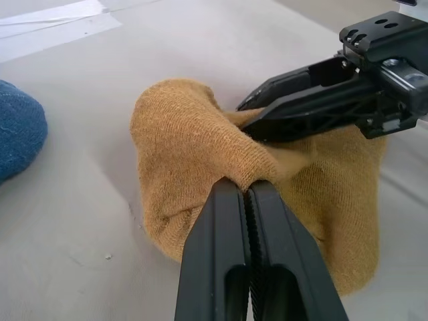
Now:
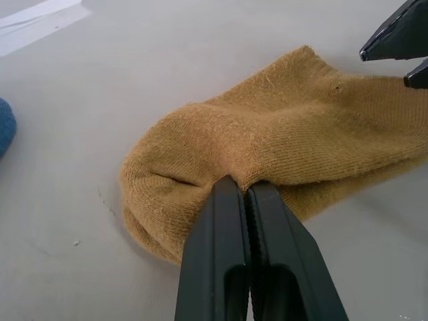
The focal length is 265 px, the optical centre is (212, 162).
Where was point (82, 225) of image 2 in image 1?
[115, 237]
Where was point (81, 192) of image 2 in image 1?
[113, 204]
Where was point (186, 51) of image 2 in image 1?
[210, 80]
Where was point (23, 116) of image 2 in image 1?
[54, 119]
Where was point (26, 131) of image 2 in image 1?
[57, 135]
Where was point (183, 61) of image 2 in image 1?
hidden
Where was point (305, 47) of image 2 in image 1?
hidden
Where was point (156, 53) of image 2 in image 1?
[182, 76]
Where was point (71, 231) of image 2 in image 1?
[104, 241]
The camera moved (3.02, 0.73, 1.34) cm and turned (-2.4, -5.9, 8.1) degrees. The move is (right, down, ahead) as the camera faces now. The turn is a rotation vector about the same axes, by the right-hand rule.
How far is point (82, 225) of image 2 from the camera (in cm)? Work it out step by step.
Match in image 1: (115, 237)
Lens distortion: small
With the camera's turn undone = (115, 237) rotated by (2.4, 5.9, -8.1) degrees = (156, 234)
Parallax in x = 156 - 82 = 74 px
Pixels from centre = 156 - 212 = -56 px
Depth = (focal length * move right - pixels from centre * move ahead) / parallax = (265 * 3.02 - (-56) * 1.34) / 74 = (800.3 - (-75.04)) / 74 = 875.34 / 74 = 11.8 cm
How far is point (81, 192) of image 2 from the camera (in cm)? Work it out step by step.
Match in image 1: (113, 204)
Lens distortion: small
With the camera's turn undone = (113, 204) rotated by (2.4, 5.9, -8.1) degrees = (149, 203)
Parallax in x = 149 - 81 = 68 px
Pixels from centre = 149 - 212 = -63 px
Depth = (focal length * move right - pixels from centre * move ahead) / parallax = (265 * 3.02 - (-63) * 1.34) / 68 = (800.3 - (-84.42)) / 68 = 884.72 / 68 = 13.0 cm
